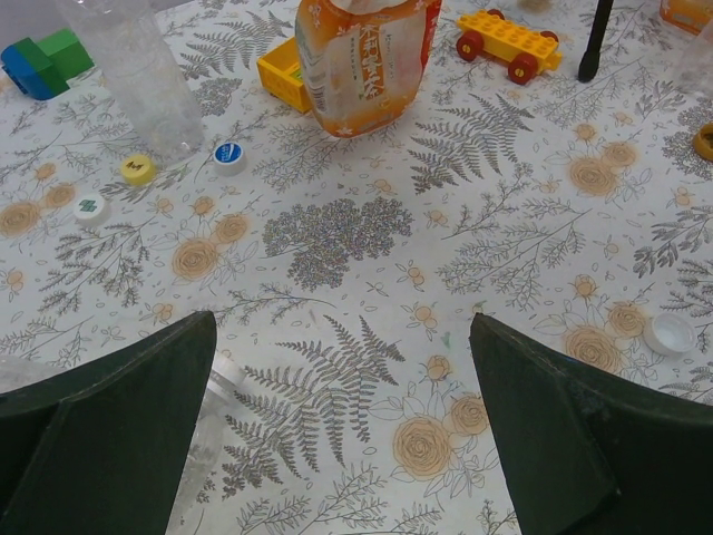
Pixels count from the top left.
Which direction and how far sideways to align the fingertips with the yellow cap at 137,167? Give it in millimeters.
left 200 mm
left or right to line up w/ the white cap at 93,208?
left
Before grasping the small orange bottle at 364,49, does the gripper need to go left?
nope
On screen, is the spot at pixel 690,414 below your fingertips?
yep
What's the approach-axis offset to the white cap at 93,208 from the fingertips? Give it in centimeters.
21.1 cm
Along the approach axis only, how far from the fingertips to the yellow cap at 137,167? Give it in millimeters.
257 mm
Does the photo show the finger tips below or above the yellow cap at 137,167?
below
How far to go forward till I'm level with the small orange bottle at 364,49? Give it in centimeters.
28.6 cm
